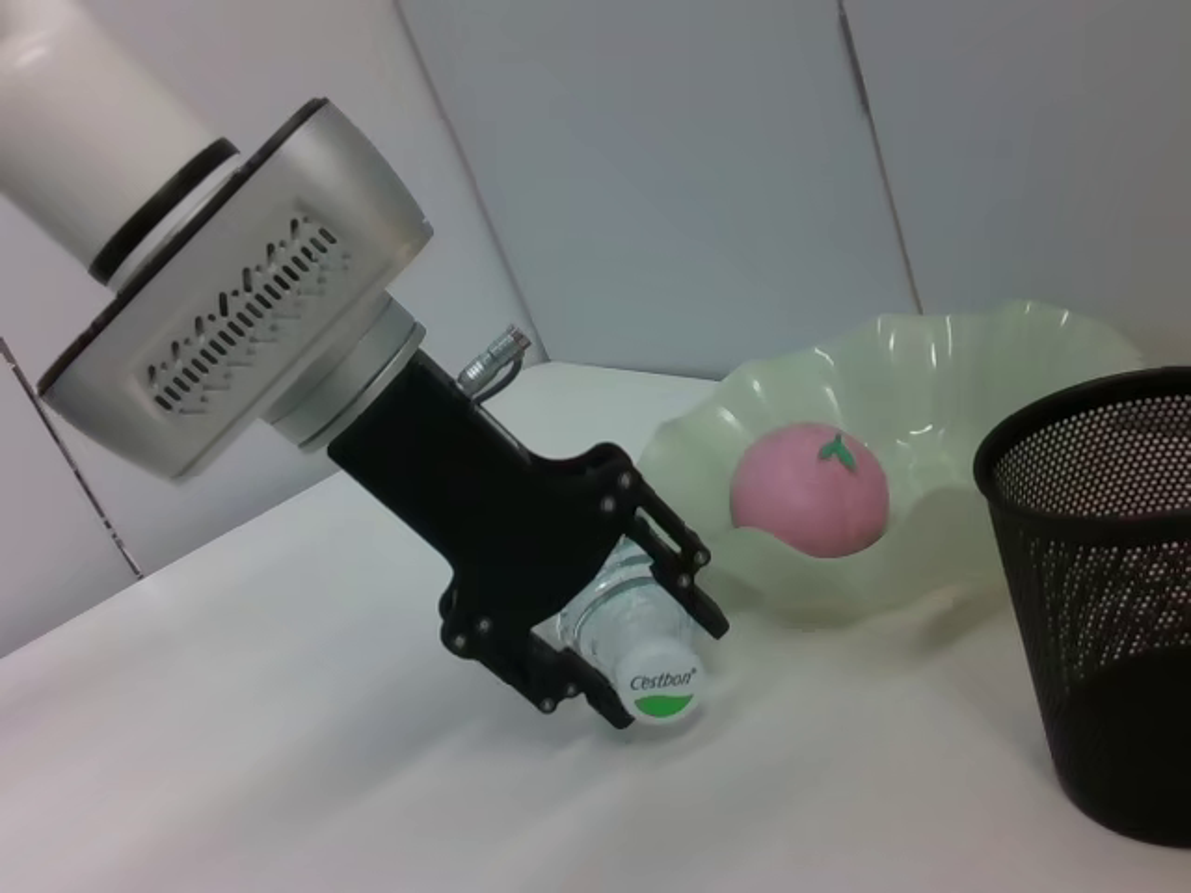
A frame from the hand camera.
1. If a marble started at the pale green fruit plate seen at 1005,373 and rolled straight toward the right edge of the photo, would it cross the photo's centre line?
no
2. Which of the white cap seen at 663,687 or the pink peach survives longer if the picture is cropped downward from its top?
the white cap
3. Where should a robot be, right or left of the pink peach, to push it away from the side edge of the picture it's nearest?
right
